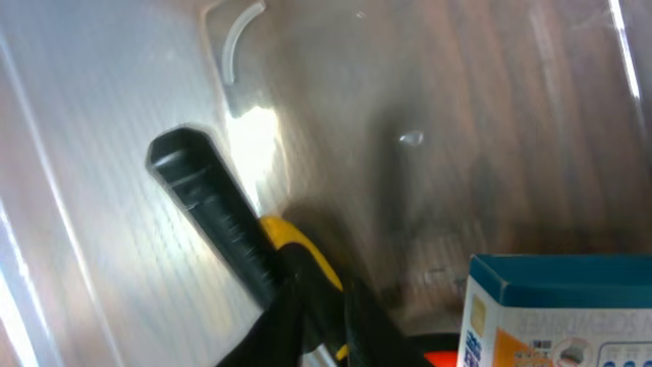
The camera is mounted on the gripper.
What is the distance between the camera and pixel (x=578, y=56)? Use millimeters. 123
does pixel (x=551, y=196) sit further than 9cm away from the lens yes
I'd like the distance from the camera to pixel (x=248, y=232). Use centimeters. 9.9
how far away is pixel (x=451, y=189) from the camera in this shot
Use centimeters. 14.1
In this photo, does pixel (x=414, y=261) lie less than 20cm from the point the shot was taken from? yes
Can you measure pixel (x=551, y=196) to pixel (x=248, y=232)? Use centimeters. 12.0
